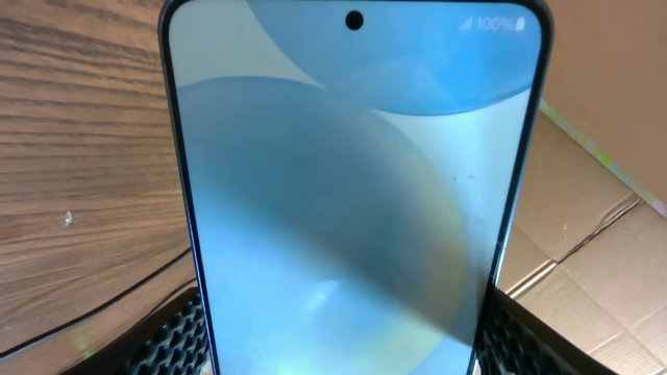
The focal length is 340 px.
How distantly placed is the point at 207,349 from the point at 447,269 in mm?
68

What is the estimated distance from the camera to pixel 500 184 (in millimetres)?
76

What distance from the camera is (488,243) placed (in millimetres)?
82

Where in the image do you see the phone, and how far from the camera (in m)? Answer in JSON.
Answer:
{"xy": [354, 209], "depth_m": 0.082}

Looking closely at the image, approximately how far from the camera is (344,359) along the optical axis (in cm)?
9.6

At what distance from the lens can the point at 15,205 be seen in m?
0.162

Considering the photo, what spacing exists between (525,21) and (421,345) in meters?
0.083

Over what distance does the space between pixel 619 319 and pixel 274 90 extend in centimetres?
96.0

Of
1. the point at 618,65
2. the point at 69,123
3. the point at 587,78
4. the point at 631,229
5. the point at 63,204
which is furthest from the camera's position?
the point at 631,229

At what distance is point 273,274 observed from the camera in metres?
0.090

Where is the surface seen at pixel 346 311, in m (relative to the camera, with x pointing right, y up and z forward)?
(0.003, -0.034, 0.093)

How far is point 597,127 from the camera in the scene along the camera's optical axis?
1.975ft

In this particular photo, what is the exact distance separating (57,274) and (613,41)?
0.584 m

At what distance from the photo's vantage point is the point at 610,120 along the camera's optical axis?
544 millimetres

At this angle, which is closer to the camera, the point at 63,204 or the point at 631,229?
the point at 63,204

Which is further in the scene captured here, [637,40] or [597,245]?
[597,245]

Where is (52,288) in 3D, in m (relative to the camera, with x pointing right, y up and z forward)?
(-0.197, -0.070, 0.234)

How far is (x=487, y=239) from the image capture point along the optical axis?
0.082 meters
